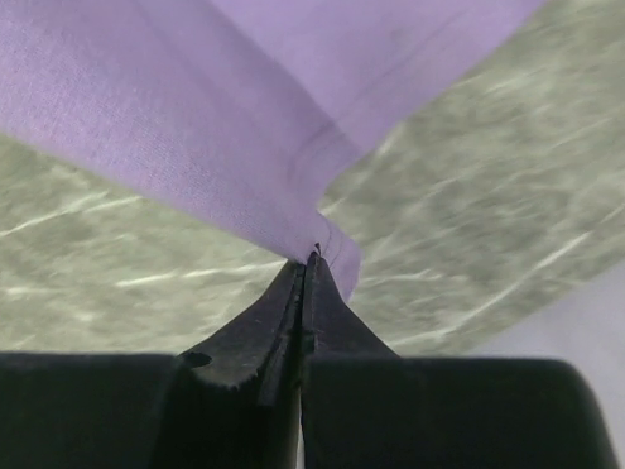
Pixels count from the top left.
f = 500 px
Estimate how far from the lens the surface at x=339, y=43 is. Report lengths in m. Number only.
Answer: 0.160
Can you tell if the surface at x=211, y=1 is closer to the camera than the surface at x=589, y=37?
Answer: yes
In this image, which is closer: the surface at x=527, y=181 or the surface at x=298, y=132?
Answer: surface at x=298, y=132
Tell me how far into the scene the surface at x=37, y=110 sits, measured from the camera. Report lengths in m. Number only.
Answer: 0.153
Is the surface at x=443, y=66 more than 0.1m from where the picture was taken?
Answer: yes
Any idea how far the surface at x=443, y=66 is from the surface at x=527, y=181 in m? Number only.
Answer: 0.076
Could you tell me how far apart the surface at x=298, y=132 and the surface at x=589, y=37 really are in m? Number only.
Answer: 0.112
